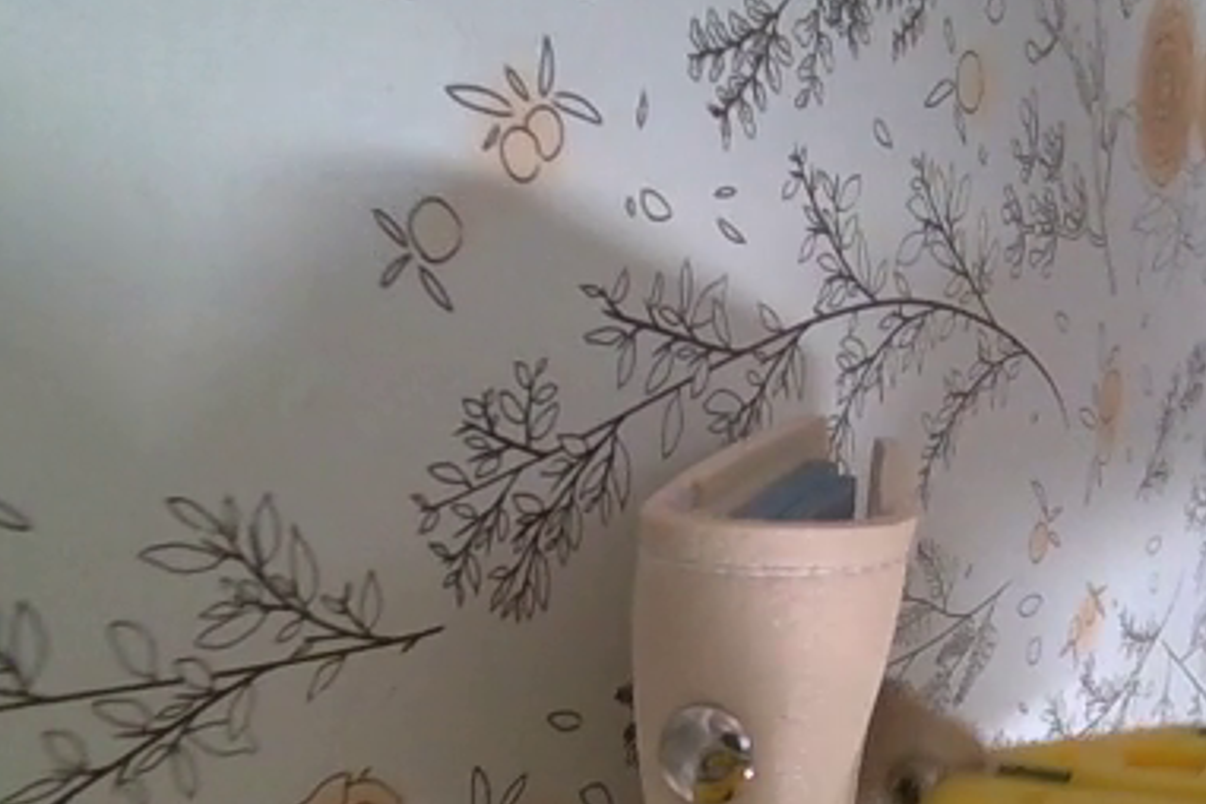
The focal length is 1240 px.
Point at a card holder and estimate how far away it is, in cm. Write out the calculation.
Position in the image: (758, 631)
Opposite edges: (635, 688), (864, 738)
Size in pixels = √((864 - 635)² + (738 - 688)²) = 234 px
Real size ≈ 1.7 cm
Depth = focal length × real size / size in pixels = 1240 × 1.7 / 234 = 9.0 cm
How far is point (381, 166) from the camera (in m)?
0.102
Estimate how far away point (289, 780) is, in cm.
10.4
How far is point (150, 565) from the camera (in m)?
0.091
